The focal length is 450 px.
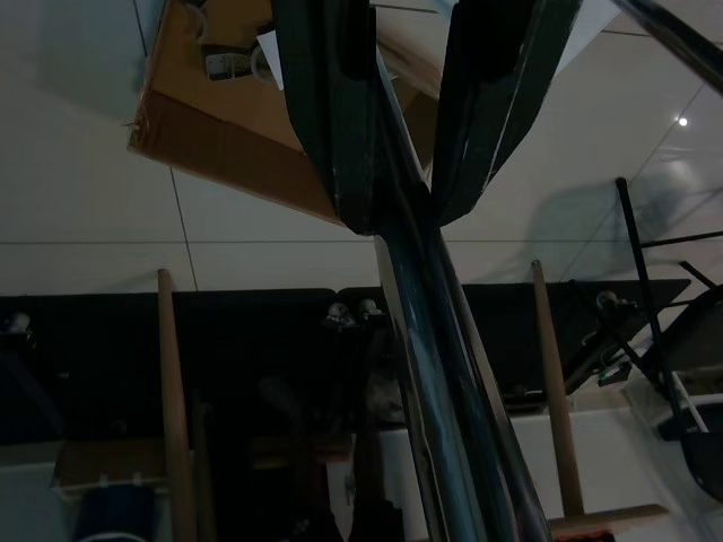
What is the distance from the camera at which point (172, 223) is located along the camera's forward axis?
0.97 metres

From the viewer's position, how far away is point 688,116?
94.9 centimetres

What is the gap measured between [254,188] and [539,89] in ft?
2.32

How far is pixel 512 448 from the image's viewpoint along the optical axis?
78 mm

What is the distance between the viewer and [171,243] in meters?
1.01

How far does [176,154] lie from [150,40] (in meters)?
0.19

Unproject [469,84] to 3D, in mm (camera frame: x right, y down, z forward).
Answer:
(18, -29, 69)

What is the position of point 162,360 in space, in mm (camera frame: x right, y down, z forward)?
(-414, 185, 948)

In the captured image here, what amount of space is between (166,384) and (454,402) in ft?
3.15

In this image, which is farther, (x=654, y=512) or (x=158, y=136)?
(x=654, y=512)

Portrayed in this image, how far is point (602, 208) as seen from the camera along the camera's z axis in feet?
3.68

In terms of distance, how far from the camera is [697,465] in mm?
958

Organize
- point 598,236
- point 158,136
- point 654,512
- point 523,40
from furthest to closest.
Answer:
point 598,236, point 654,512, point 158,136, point 523,40

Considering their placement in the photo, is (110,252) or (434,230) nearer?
(434,230)

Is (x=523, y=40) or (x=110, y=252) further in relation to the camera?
(x=110, y=252)

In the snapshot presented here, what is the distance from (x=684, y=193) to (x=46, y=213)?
1.48m

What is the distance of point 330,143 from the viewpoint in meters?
0.08

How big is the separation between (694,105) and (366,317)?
34.53 inches

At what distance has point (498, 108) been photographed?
0.07m

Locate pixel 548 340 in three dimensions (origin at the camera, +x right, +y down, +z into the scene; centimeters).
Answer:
(49.5, 17.2, 114.6)

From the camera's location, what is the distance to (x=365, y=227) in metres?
0.10

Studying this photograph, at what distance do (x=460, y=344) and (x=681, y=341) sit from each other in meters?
1.15

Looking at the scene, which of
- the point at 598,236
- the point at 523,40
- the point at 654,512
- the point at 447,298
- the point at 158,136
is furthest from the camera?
the point at 598,236
